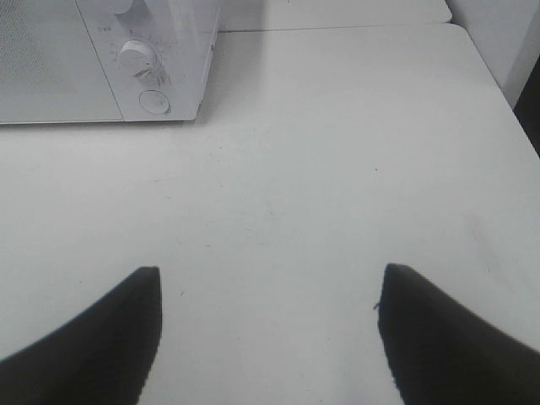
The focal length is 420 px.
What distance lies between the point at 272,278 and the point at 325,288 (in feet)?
0.164

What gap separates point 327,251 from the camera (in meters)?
0.411

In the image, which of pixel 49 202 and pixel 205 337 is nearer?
pixel 205 337

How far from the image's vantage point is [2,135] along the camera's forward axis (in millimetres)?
555

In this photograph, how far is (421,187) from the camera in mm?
458

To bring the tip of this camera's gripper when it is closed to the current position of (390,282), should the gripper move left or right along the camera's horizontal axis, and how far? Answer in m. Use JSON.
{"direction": "right", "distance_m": 0.032}

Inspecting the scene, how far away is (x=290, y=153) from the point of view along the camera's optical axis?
506 mm

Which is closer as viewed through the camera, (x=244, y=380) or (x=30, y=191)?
(x=244, y=380)

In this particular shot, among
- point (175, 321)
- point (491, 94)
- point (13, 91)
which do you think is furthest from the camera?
point (491, 94)

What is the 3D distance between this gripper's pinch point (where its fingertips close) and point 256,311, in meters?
0.267

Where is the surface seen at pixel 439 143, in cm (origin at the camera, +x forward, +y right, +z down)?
(50.3, 20.1, -5.2)

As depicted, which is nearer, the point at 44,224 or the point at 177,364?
the point at 177,364

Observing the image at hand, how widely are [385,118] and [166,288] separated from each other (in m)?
0.336

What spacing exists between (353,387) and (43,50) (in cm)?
45.5

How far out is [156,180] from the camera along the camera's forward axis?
48.8cm

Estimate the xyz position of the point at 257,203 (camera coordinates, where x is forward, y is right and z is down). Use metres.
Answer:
(0.456, -0.013, 0.019)

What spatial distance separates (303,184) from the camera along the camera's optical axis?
1.546ft

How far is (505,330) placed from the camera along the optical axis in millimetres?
352

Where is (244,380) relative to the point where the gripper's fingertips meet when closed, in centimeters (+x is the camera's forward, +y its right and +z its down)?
(21.8, -2.0, 12.3)

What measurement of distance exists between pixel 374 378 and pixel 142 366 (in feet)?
0.911

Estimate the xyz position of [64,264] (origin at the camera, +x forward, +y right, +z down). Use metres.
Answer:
(0.419, -0.202, 0.077)

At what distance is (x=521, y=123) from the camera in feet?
1.869

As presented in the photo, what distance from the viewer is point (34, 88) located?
1.644 feet

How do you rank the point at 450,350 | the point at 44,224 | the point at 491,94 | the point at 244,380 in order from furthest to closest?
the point at 491,94
the point at 44,224
the point at 244,380
the point at 450,350

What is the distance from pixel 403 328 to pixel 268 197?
1.180 ft

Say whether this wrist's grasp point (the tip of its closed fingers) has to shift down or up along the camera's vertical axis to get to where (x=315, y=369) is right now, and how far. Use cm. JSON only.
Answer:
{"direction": "down", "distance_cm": 11.5}

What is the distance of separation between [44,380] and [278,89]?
0.556 metres
